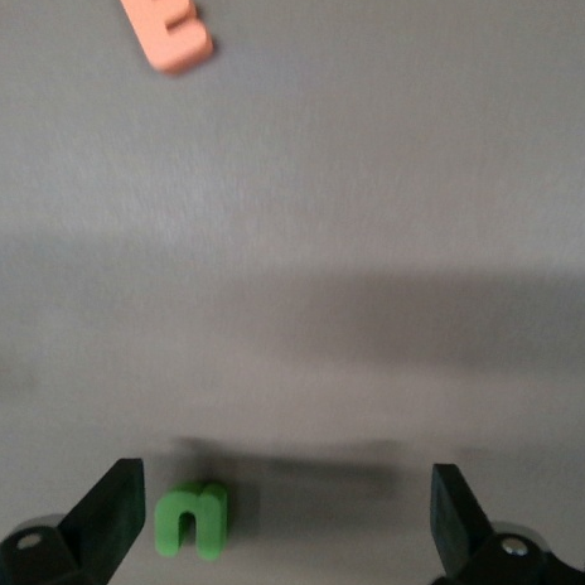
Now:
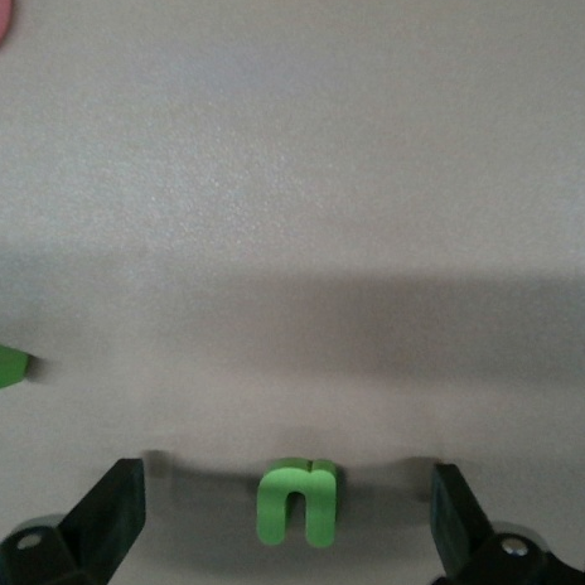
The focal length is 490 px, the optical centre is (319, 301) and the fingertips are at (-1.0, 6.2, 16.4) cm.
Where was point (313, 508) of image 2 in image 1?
[202, 527]
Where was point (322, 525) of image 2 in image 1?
[209, 541]
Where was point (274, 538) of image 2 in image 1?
[169, 552]
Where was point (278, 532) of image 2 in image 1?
[172, 547]
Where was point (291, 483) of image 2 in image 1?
[183, 505]
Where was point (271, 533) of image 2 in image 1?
[167, 548]
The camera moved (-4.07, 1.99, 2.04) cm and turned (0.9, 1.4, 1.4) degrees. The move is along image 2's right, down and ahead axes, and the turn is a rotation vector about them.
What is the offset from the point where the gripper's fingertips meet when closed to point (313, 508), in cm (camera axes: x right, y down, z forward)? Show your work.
Match in image 1: (202, 527)
Lens distortion: small
With the camera's turn undone = (202, 527) rotated by (-0.9, -1.4, -1.4) degrees = (194, 541)
Parallax in x = 194 − 313 = -119 px
Pixels from centre = 194 − 319 = -125 px
Depth = (focal length × move right − pixels from centre × move ahead) ÷ parallax = (490 × (-4.07) − (-125) × 2.04) ÷ (-119) = (-1994.3 − (-255)) ÷ (-119) = -1739.3 ÷ (-119) = 14.6 cm
Right of the camera = (x − centre x) × depth ÷ focal length = (313 − 319) × 14.6 ÷ 490 = -0.2 cm
Down from the camera = (y − centre y) × depth ÷ focal length = (508 − 301) × 14.6 ÷ 490 = 6.2 cm
Offset = (right, down, depth) − fingertips = (-0.2, 6.2, 14.6) − (-1.0, 6.2, 16.4) = (0.8, 0.0, -1.8) cm
Between the fingers? yes
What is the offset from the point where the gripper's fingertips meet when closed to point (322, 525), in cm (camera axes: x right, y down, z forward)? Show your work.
Match in image 1: (209, 541)
Lens distortion: small
With the camera's turn undone = (209, 541) rotated by (-0.9, -1.4, -1.4) degrees = (202, 555)
Parallax in x = 202 − 322 = -120 px
Pixels from centre = 202 − 319 = -117 px
Depth = (focal length × move right − pixels from centre × move ahead) ÷ parallax = (490 × (-4.07) − (-117) × 2.04) ÷ (-120) = (-1994.3 − (-238.68)) ÷ (-120) = -1755.62 ÷ (-120) = 14.6 cm
Right of the camera = (x − centre x) × depth ÷ focal length = (322 − 319) × 14.6 ÷ 490 = 0.1 cm
Down from the camera = (y − centre y) × depth ÷ focal length = (525 − 301) × 14.6 ÷ 490 = 6.7 cm
Offset = (right, down, depth) − fingertips = (0.1, 6.7, 14.6) − (-1.0, 6.2, 16.4) = (1.1, 0.5, -1.8) cm
Between the fingers? yes
